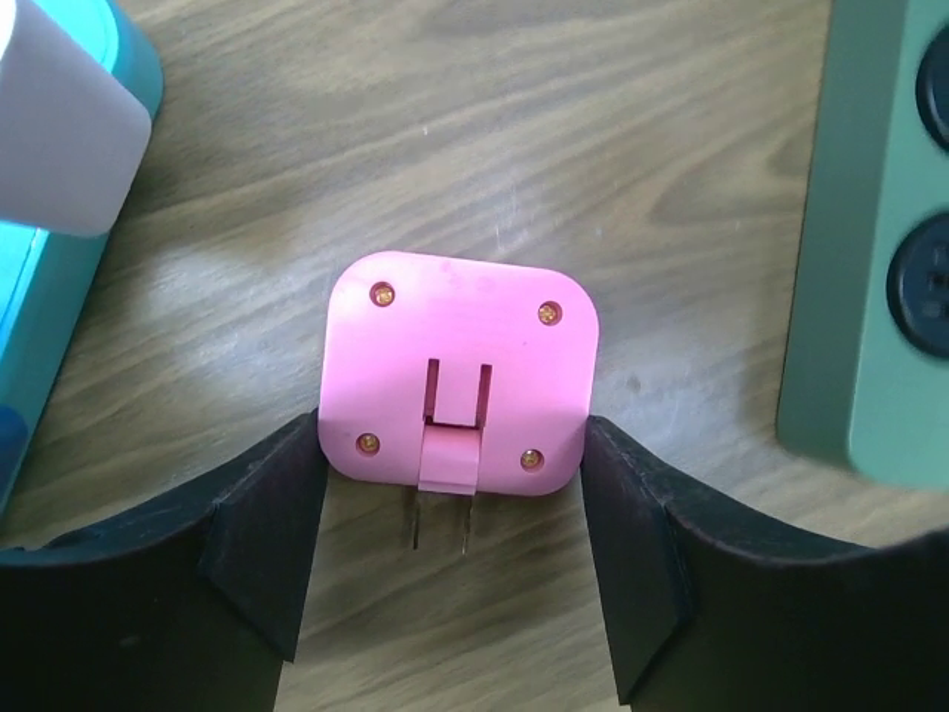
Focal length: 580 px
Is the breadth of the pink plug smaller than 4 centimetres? no
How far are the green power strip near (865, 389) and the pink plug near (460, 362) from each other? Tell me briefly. Around 9.3 centimetres, point to point.
